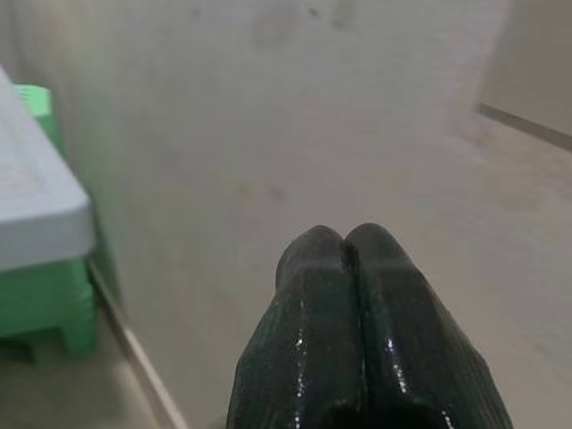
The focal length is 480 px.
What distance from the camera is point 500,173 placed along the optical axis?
292mm

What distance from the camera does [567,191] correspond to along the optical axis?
25.9 centimetres

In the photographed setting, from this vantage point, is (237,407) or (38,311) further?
(38,311)

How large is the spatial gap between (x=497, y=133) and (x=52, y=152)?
0.37 m

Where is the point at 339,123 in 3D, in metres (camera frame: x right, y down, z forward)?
(0.046, -0.078, 0.410)

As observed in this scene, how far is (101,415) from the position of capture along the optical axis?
931 millimetres

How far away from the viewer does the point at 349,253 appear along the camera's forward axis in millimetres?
86

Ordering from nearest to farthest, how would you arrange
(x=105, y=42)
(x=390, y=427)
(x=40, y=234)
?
(x=390, y=427), (x=40, y=234), (x=105, y=42)

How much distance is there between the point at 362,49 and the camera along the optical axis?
37.5 cm

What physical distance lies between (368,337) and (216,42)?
0.56 meters

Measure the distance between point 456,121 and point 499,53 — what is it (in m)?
0.05

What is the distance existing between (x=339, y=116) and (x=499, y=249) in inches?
6.99

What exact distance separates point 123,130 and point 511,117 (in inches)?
30.50

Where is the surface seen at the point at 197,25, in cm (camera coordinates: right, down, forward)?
(-11.2, -23.7, 60.2)

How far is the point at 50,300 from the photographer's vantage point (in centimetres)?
93.2

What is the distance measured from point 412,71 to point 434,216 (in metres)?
0.10

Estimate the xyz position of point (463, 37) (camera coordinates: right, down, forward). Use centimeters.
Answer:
(11.3, -11.3, 29.9)

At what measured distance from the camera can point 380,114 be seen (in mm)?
369

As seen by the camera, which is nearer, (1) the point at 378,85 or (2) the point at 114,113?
(1) the point at 378,85

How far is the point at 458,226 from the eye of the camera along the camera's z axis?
32.2 centimetres

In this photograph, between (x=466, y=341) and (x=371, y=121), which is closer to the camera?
(x=466, y=341)

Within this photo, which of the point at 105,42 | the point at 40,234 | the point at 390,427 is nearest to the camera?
the point at 390,427

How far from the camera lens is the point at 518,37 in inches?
10.62
